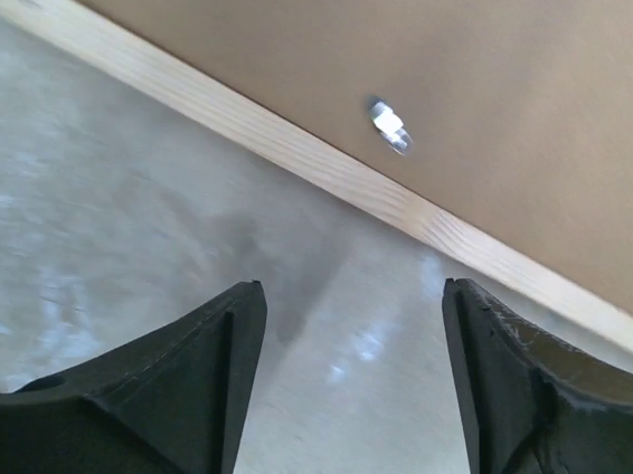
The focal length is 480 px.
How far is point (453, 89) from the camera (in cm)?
18.9
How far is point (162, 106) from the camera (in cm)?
16.2
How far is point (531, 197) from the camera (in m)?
0.206
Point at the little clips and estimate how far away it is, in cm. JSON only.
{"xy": [388, 128], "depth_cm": 18.5}
